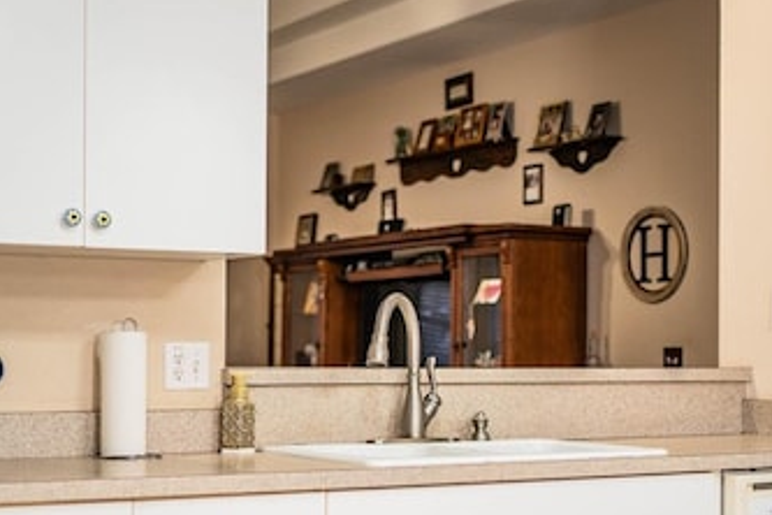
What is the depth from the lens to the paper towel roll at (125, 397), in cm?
294.3
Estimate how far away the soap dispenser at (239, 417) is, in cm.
311.1
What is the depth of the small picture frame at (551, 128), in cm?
668.8
